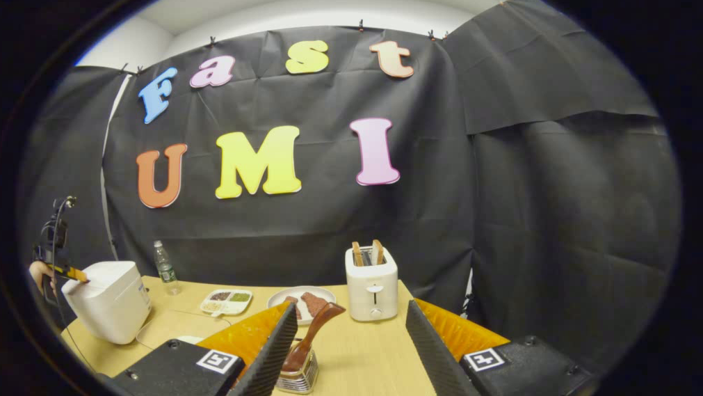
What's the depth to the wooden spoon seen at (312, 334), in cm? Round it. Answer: Approx. 30 cm
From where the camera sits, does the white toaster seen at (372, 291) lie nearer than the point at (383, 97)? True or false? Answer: True
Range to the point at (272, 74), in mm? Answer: Approx. 849 mm
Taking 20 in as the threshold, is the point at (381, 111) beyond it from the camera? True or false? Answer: True
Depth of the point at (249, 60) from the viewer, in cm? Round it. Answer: Approx. 83 cm
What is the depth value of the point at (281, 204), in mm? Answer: Approx. 826 mm
